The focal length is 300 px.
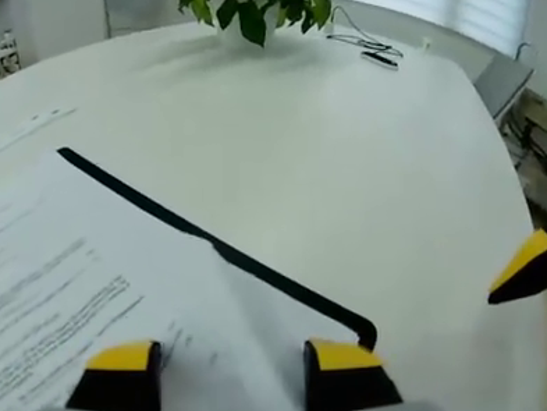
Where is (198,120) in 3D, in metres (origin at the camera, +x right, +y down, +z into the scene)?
(-0.081, -0.094, 0.305)

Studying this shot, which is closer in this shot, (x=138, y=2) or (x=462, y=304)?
(x=462, y=304)

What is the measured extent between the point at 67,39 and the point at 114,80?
94.83 inches

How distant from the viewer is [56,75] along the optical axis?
47.4 cm

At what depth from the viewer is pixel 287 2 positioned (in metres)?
0.578

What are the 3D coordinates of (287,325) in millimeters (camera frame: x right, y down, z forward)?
(8, 57, 133)

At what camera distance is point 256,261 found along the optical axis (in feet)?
0.560

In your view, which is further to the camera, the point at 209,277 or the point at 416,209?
the point at 416,209

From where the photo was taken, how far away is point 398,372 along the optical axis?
0.126 m

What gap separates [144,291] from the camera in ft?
0.445

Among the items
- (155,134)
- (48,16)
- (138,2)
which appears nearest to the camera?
(155,134)

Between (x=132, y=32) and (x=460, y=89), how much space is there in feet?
10.478

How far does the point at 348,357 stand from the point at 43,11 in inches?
111.30

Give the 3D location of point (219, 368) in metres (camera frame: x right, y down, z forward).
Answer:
(-0.022, 0.071, 0.112)

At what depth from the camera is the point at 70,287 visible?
12.8cm

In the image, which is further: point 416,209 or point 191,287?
point 416,209

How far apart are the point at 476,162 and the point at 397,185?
17.8cm

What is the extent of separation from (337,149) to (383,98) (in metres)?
0.230

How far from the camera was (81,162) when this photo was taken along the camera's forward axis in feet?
0.744

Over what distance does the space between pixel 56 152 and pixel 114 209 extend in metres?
0.130

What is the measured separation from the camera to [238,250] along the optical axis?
175 mm

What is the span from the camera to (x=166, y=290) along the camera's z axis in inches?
5.44

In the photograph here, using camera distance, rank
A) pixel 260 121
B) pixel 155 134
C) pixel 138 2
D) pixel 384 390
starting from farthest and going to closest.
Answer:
pixel 138 2
pixel 260 121
pixel 155 134
pixel 384 390
